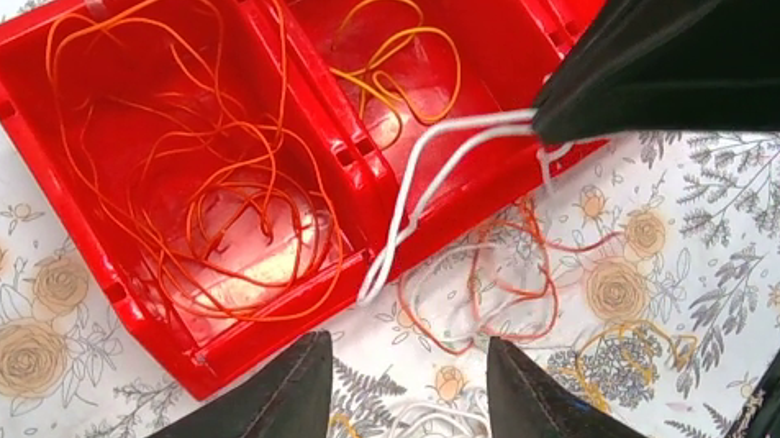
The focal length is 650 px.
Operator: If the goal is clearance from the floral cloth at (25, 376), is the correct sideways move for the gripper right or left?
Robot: right
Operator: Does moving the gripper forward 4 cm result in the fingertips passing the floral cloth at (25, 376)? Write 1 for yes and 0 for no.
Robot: 0
